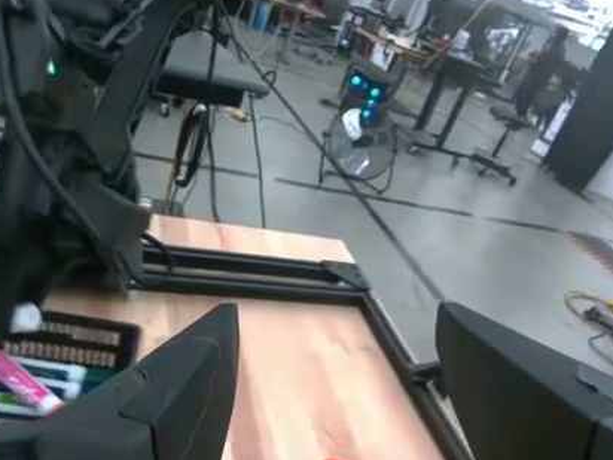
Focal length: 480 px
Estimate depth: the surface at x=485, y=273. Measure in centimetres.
307.7 cm
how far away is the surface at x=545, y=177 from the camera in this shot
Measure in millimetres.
5453 mm
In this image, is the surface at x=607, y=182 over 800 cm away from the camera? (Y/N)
N
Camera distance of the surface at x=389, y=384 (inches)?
22.5 in
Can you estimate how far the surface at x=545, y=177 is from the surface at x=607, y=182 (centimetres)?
59.8 cm
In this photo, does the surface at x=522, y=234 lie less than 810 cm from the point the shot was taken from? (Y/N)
Y
